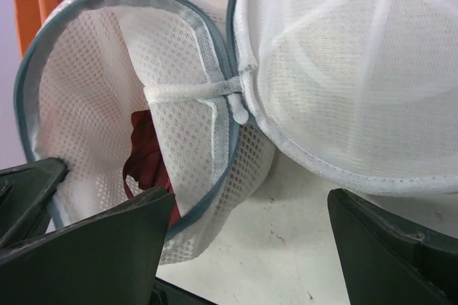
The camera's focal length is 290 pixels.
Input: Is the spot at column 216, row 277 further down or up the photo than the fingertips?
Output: down
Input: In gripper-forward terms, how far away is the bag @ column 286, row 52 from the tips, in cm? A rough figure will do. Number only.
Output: 3
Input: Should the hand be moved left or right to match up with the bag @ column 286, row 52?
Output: right
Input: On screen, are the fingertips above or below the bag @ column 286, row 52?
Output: below
